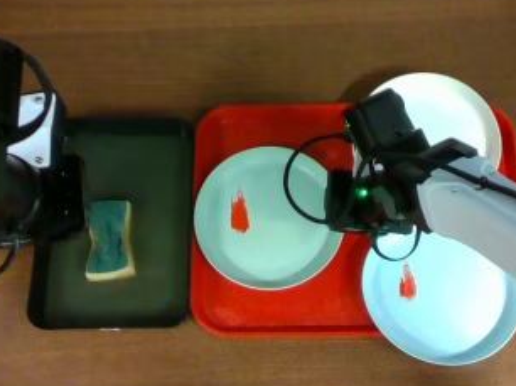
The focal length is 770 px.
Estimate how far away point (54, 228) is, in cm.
60.6
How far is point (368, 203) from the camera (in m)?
0.799
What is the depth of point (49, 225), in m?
0.607
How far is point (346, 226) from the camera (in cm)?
83.4
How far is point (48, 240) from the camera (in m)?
0.626
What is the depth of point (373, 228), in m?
0.843
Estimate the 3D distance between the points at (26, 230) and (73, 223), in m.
0.036
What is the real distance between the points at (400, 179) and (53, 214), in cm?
29.7
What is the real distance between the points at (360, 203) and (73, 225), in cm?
32.7
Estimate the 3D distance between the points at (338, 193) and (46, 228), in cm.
34.1
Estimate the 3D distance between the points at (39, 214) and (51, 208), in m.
0.017
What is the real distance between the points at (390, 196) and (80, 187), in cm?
26.6
